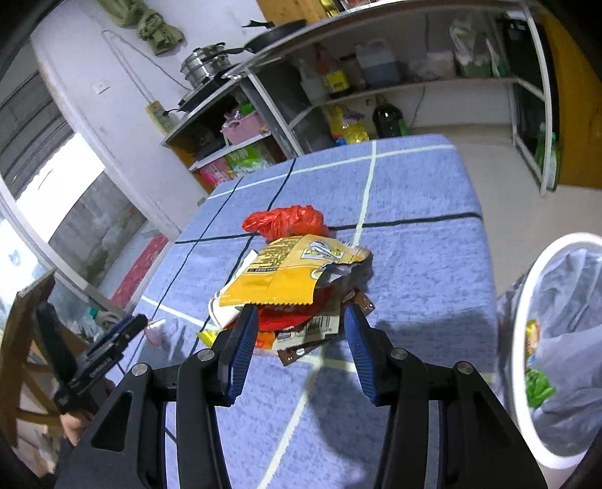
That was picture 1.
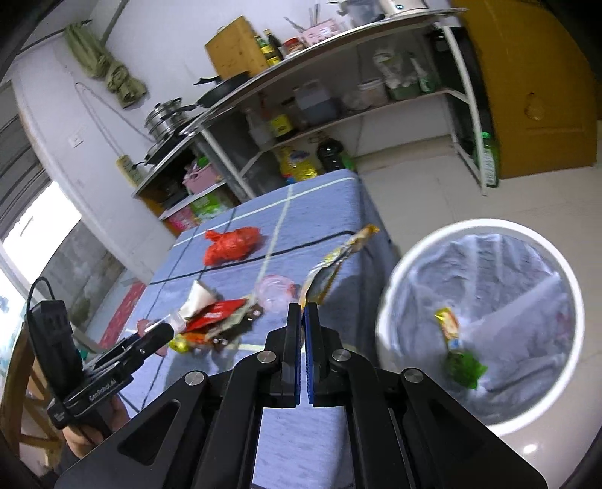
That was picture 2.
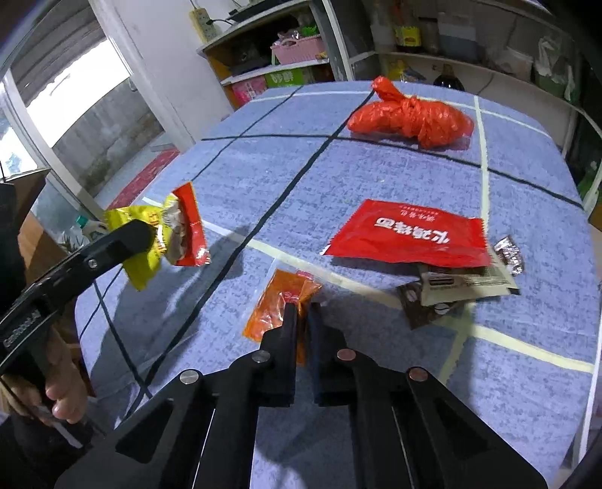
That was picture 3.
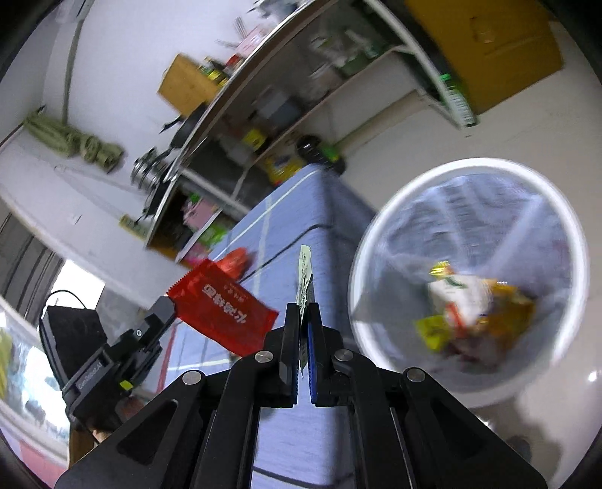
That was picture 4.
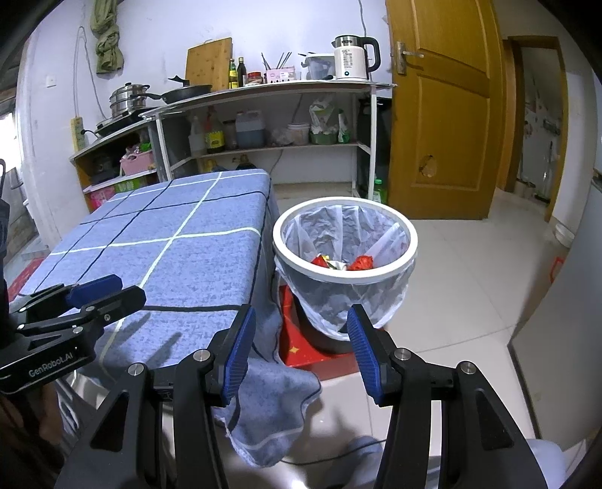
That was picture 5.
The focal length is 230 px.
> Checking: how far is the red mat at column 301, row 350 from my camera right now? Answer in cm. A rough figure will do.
49 centimeters.
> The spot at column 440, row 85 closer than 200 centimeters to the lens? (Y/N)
Y.
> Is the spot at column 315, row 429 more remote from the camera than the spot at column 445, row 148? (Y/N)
N.
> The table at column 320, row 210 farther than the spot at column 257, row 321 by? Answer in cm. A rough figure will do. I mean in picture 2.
10 centimeters.
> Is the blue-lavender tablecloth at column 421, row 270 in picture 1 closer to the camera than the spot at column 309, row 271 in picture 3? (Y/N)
N.
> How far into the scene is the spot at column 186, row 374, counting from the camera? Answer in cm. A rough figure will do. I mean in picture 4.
6 centimeters.
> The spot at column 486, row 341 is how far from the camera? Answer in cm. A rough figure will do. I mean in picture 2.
24 centimeters.
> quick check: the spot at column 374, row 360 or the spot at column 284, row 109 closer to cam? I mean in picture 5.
The spot at column 374, row 360.
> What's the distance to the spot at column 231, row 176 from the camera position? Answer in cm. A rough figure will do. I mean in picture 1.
125 centimeters.
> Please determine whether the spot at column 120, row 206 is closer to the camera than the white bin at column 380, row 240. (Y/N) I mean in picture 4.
N.
